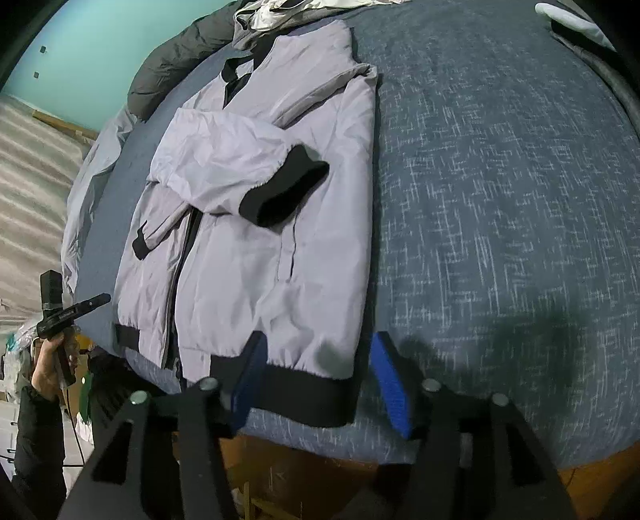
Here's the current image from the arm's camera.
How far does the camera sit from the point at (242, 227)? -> 0.224 metres
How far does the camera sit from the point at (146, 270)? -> 0.314 metres
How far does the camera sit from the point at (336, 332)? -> 0.149 metres
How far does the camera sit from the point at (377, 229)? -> 0.175 metres
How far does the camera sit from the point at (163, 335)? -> 0.258 metres
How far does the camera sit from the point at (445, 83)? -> 0.174 metres
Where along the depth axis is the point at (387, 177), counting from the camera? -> 0.181 metres
